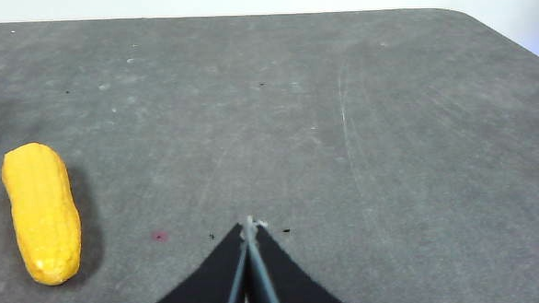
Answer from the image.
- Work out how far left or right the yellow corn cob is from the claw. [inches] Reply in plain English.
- 5.0 inches left to line up with the yellow corn cob.
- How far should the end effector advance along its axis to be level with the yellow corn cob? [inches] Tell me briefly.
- About 4.3 inches along the axis.
